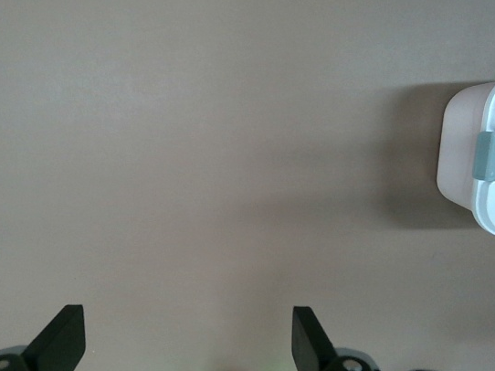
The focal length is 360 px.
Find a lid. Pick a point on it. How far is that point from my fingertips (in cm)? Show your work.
Where the fingertips would meet: at (187, 326), depth ~ 16.4 cm
Lid: at (486, 163), depth ~ 46.5 cm
Forward = object depth - fingertip depth = 46.5 - 16.4 = 30.1 cm
Right of the fingertips ~ 37.7 cm
Down from the fingertips ~ -10.1 cm
Distance = sqrt(forward**2 + right**2 + down**2) = sqrt(30.1**2 + 37.7**2 + (-10.1)**2) = 49.3 cm
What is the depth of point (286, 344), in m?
0.71
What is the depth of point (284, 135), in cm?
62.1
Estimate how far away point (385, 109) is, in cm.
60.6
